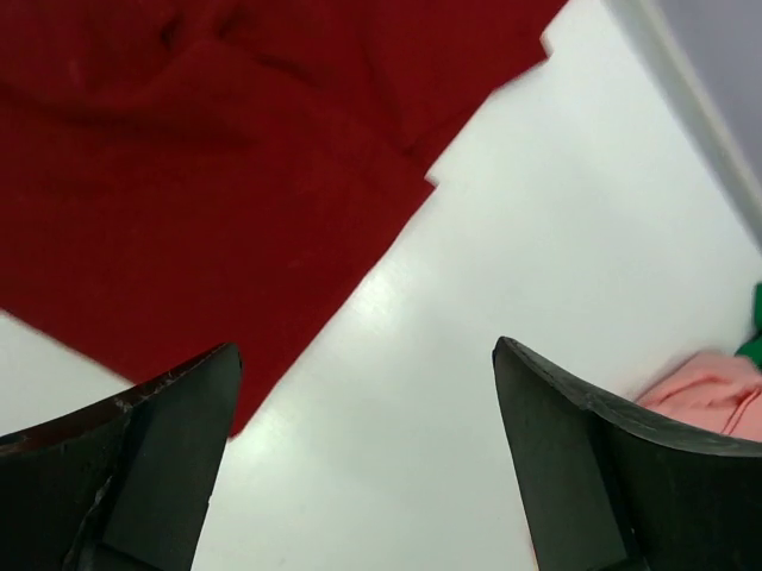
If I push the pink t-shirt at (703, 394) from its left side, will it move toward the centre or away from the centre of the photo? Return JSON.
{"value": "away from the centre"}
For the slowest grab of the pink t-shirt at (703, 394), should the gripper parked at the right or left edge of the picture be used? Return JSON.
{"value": "left"}
